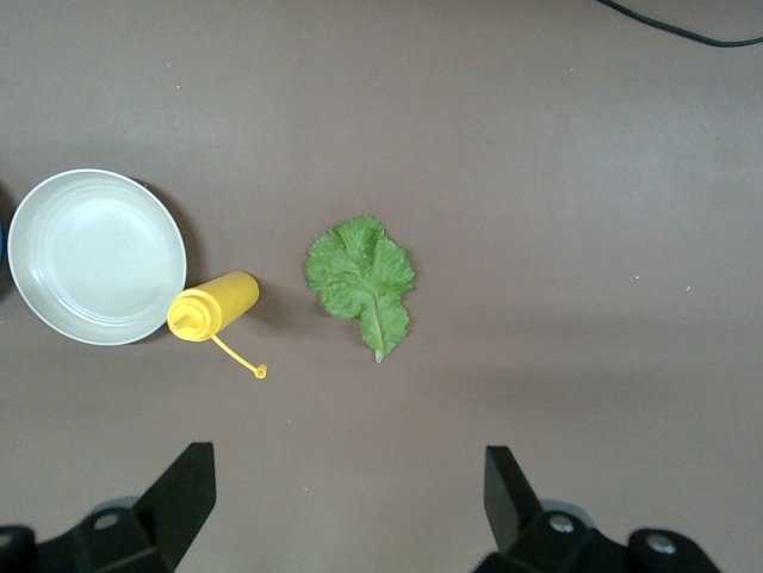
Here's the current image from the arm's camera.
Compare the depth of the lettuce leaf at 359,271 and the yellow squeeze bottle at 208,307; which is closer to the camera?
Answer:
The yellow squeeze bottle is nearer.
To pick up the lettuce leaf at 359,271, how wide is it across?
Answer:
Maybe 5.5in.
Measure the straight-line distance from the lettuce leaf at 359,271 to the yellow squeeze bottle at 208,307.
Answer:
Close to 7.1in.
